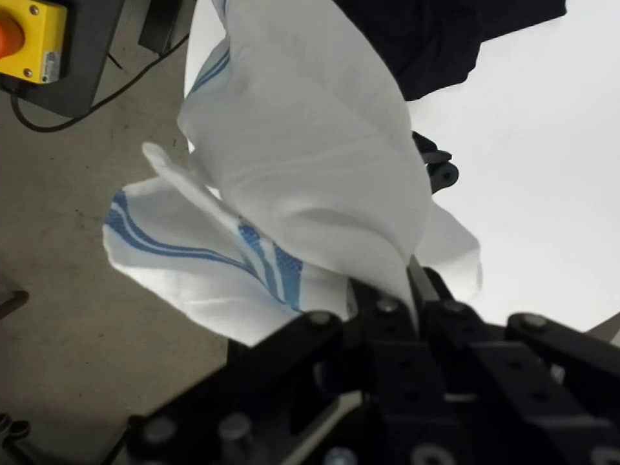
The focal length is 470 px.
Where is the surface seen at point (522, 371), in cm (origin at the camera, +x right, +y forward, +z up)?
(4.3, 9.7, -2.8)

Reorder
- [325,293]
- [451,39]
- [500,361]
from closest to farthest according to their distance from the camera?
[500,361] < [325,293] < [451,39]

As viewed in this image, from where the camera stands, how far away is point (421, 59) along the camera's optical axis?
2.106 feet

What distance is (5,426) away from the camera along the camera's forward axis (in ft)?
6.027

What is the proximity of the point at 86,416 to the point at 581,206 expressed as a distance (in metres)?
1.903

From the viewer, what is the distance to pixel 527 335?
11.8cm

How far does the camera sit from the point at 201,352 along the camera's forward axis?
179.7 cm

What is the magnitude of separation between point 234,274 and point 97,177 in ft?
4.840

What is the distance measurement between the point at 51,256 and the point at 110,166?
0.392 m

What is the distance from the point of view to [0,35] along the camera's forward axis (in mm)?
390

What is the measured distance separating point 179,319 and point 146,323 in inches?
4.84

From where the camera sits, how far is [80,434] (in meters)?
1.929

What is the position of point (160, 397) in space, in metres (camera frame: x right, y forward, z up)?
(-0.595, 1.874, -0.657)

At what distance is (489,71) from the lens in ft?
2.286

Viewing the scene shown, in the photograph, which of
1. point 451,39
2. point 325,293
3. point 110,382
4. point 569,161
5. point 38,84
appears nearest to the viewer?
point 325,293

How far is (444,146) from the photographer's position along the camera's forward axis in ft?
2.420

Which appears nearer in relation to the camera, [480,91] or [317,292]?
[317,292]

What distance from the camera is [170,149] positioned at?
4.824ft

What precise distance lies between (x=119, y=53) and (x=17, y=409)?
56.51 inches

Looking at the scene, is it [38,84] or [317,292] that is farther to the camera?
[38,84]

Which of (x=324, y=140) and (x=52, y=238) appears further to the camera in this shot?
(x=52, y=238)

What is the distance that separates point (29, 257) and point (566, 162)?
1.595 meters

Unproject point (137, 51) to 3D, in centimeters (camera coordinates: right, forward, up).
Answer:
(-49.8, 135.9, 52.0)
